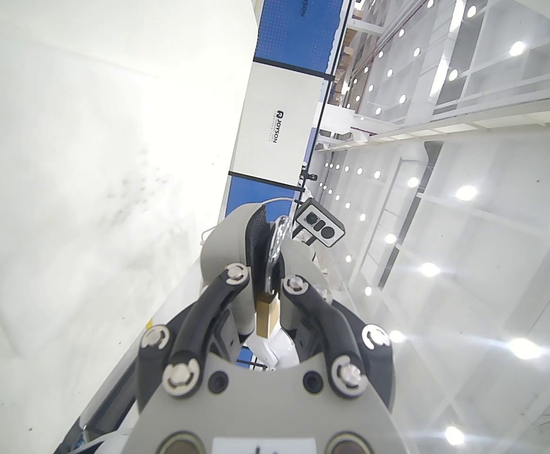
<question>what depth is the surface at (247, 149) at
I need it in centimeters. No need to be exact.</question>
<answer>288</answer>
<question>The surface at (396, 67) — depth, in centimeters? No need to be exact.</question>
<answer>488</answer>
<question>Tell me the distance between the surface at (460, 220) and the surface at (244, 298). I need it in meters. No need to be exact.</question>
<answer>4.76</answer>
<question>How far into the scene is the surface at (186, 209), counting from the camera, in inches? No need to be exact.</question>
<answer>16</answer>
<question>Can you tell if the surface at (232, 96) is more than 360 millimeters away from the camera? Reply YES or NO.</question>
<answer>YES</answer>
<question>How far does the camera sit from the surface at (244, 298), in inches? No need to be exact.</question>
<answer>3</answer>
